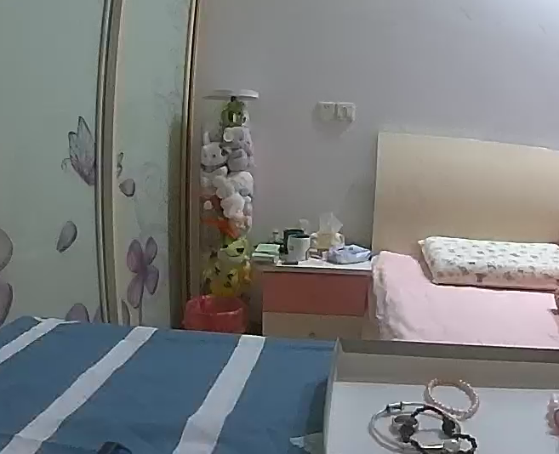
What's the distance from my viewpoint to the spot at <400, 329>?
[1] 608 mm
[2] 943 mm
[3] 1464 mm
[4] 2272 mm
3
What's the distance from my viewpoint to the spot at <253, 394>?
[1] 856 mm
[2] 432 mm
2
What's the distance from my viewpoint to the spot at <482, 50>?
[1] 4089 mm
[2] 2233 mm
2
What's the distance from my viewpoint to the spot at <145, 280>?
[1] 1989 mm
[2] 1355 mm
1
